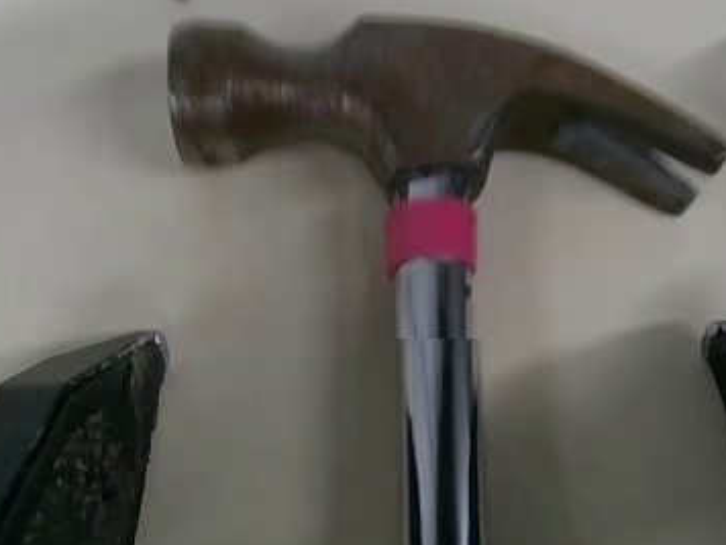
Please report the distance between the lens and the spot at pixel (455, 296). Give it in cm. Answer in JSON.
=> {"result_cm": 9.8}
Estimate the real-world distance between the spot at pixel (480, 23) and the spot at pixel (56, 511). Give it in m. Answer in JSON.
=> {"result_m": 0.101}
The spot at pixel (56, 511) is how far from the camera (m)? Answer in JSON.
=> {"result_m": 0.067}
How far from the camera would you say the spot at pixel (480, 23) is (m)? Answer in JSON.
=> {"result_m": 0.134}
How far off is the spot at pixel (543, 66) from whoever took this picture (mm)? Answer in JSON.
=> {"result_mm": 113}
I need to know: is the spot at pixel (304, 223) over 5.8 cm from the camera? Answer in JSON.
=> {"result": true}
